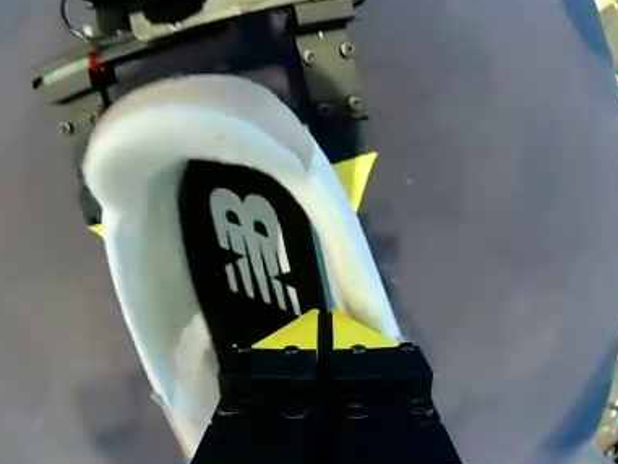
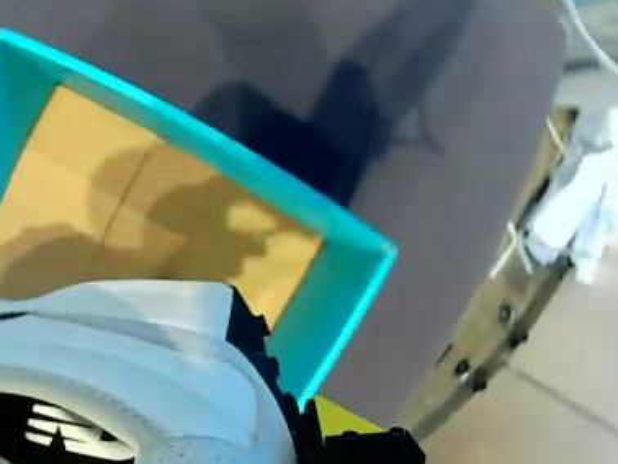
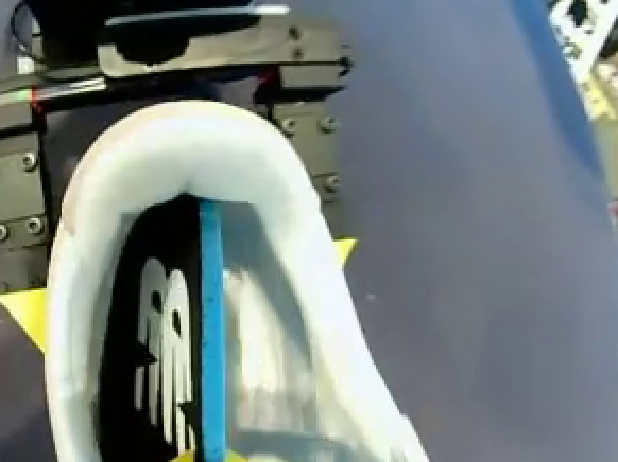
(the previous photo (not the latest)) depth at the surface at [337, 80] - 0.37 m
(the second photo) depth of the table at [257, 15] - 0.34 m
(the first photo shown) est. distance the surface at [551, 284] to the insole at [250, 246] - 0.22 m
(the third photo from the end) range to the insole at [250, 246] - 0.14 m
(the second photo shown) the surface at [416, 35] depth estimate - 0.39 m
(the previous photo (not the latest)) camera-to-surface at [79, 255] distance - 0.31 m
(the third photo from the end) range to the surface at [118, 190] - 0.09 m
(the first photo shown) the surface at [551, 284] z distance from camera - 0.21 m
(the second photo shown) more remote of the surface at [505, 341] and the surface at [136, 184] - the surface at [505, 341]
